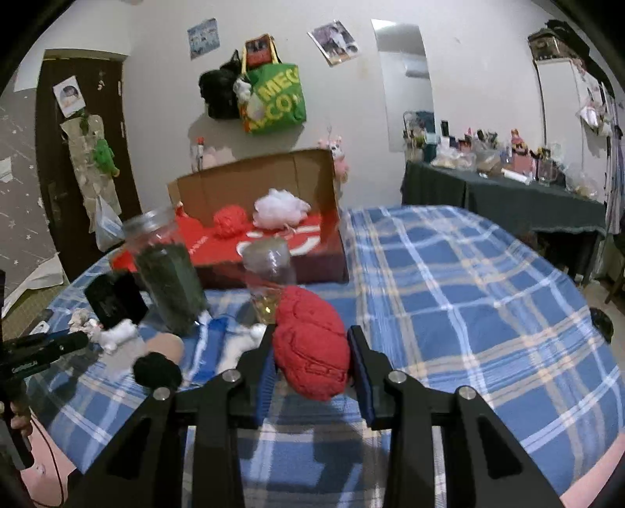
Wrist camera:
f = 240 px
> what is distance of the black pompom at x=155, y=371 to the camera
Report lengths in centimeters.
14.3 cm
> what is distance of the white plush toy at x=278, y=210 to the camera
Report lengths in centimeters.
39.9 cm
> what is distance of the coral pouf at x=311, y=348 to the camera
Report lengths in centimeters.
9.5 cm
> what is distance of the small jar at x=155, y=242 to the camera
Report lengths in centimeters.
17.1 cm
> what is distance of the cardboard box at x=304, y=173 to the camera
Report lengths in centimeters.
44.7 cm
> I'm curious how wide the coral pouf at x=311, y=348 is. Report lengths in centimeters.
3.4 cm
